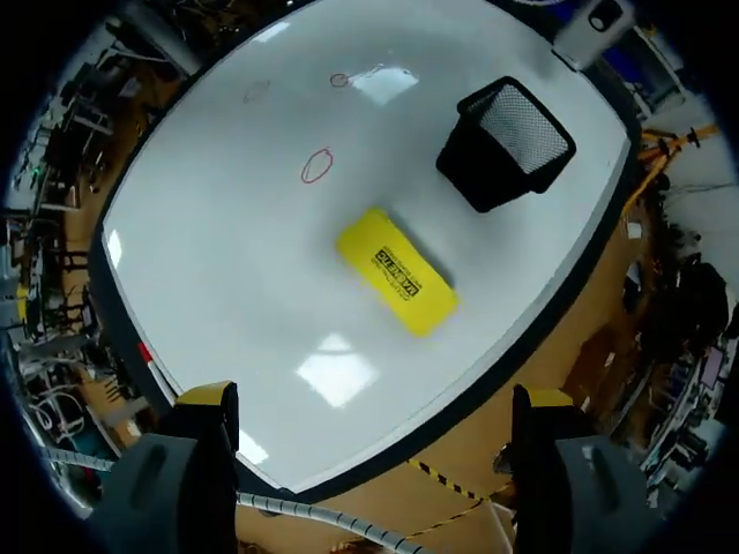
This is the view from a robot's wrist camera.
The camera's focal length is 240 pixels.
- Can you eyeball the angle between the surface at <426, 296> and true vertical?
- 89°
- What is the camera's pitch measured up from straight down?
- 3°
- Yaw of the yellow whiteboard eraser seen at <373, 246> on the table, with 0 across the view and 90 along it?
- 47°
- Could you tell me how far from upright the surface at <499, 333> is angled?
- 90°
